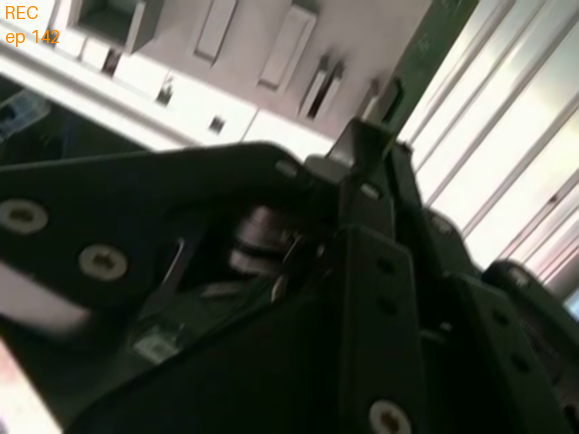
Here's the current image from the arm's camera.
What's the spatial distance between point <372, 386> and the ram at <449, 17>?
about 12 centimeters
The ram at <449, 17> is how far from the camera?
about 15 centimeters
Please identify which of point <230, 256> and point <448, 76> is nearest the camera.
point <230, 256>
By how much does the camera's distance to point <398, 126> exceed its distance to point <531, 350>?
about 7 centimeters
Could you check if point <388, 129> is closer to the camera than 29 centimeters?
yes
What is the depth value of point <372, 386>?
about 7 centimeters
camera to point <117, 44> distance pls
about 31 centimeters
